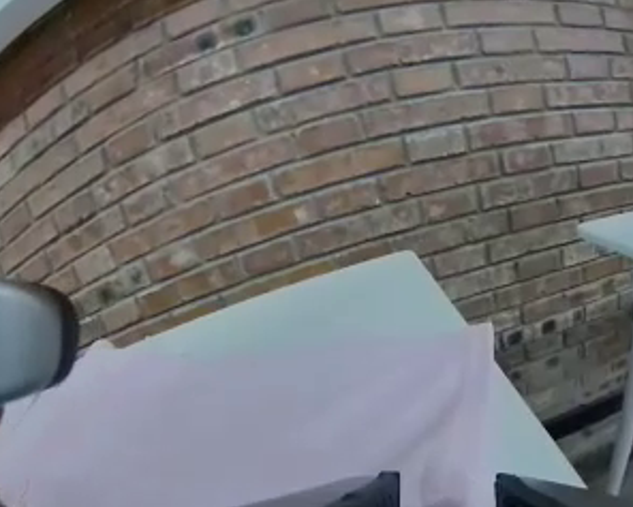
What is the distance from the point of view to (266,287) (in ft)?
1.99

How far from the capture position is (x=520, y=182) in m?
0.51

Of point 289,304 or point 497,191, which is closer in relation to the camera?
point 289,304

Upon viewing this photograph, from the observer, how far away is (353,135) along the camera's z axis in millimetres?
531

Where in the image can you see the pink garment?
(264,401)

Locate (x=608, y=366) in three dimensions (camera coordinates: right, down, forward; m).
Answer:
(0.749, 0.281, 0.574)

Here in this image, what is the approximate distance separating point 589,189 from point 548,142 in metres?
0.14

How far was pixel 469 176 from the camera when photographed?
521 millimetres

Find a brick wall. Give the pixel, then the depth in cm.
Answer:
[349, 90], 51.5 cm

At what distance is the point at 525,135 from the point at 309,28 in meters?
0.40

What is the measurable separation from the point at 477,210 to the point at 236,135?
1.402 ft

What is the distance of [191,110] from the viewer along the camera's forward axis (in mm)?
548

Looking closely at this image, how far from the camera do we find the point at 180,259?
609 mm

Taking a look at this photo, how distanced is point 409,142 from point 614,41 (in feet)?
1.57

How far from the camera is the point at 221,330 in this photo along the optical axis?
0.38 m

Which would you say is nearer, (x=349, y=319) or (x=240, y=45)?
(x=349, y=319)

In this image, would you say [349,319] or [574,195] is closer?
[349,319]

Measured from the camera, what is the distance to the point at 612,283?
52.3 cm

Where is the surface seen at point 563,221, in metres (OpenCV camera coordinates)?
(0.469, -0.085, 0.513)
